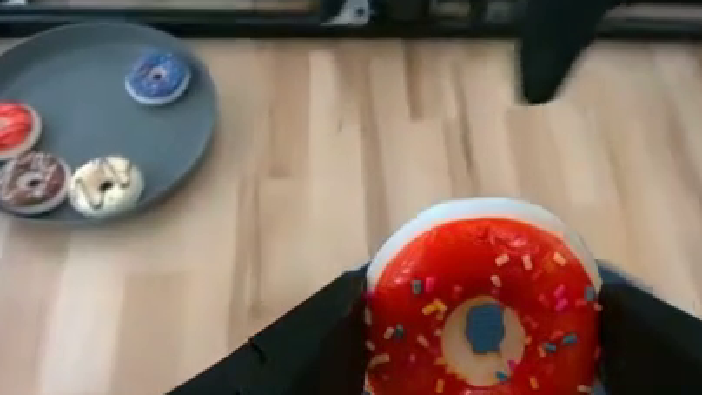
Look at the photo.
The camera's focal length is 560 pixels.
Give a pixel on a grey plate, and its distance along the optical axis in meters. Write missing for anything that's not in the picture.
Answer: (66, 127), 0.490 meters
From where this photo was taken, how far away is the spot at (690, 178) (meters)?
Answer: Around 0.471 meters
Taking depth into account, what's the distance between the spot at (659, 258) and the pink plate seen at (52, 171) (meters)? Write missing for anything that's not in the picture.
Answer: missing
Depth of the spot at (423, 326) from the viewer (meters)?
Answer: Around 0.097 meters
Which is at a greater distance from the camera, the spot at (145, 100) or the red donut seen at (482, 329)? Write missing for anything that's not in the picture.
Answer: The spot at (145, 100)
